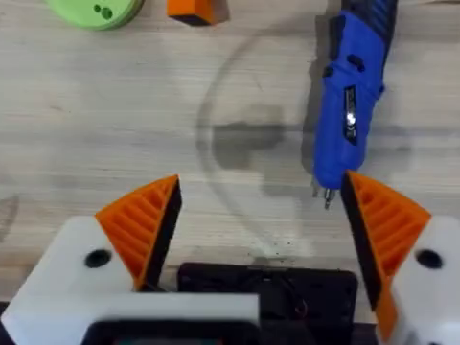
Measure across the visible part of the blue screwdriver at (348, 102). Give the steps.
Actual span ~ 4.5 cm
Edges: (321, 99), (373, 106)
Span in the image = sqrt((373 - 321)**2 + (106 - 99)**2) = 52 px
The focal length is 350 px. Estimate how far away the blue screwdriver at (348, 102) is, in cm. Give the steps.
Distance from the camera = focal length * actual span / span in the image = 350 * 4.5 / 52 = 30.3 cm
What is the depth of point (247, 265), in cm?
39.4
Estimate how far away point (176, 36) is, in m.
0.33
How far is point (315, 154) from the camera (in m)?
0.32
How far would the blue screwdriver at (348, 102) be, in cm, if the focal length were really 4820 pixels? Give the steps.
Distance from the camera = focal length * actual span / span in the image = 4820 * 4.5 / 52 = 417.1 cm
